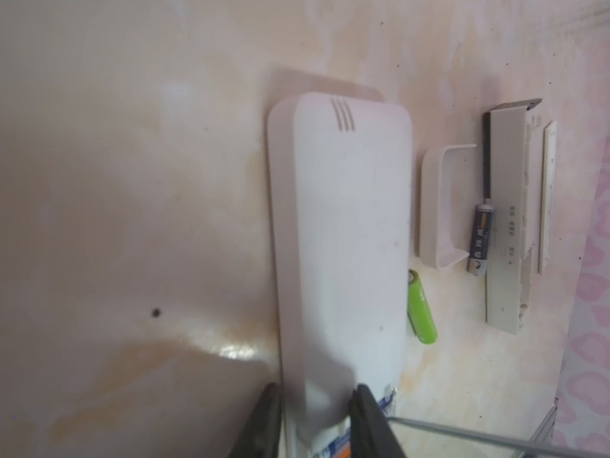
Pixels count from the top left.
depth reading for the white remote control near (337, 245) - 8.5 cm
the blue-and-orange battery near (332, 456) z distance from camera - 9.9 cm
the lime green battery near (422, 308) → the surface at (390, 194) length - 6.8 cm
direct distance the blue-and-orange battery near (332, 456)–the black battery near (481, 238) - 14.7 cm
the surface at (327, 31) distance to camera - 9.3 cm
the surface at (393, 308) depth from viewpoint - 10.8 cm
nearer the camera, the lime green battery near (422, 308) or the black battery near (481, 238) - The lime green battery
